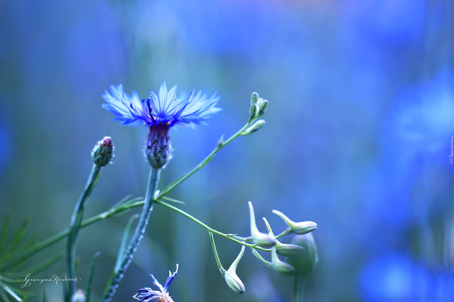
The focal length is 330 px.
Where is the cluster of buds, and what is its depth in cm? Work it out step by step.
Pixel: (292, 251)
Edge pixels: (221, 269), (313, 237)
Size in the image = sqrt((313 - 221)**2 + (269 - 237)**2) = 97 px
Actual size ~ 3.1 cm
Distance from the camera = focal length * actual size / size in the image = 330 * 3.1 / 97 = 10.5 cm
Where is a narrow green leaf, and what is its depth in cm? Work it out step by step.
Pixel: (124, 241)
Edge pixels: (115, 271), (133, 215)
Size in the image = sqrt((133 - 115)**2 + (271 - 215)**2) = 59 px
Actual size ~ 2.2 cm
Distance from the camera = focal length * actual size / size in the image = 330 * 2.2 / 59 = 12.3 cm
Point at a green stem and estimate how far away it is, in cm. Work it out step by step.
Pixel: (208, 227)
Edge pixels: (154, 200), (270, 251)
Size in the image = sqrt((270 - 154)**2 + (251 - 200)**2) = 127 px
Actual size ~ 4.1 cm
Distance from the camera = focal length * actual size / size in the image = 330 * 4.1 / 127 = 10.7 cm
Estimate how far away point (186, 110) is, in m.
0.128
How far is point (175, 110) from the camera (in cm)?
12.4
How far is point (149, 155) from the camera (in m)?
0.128
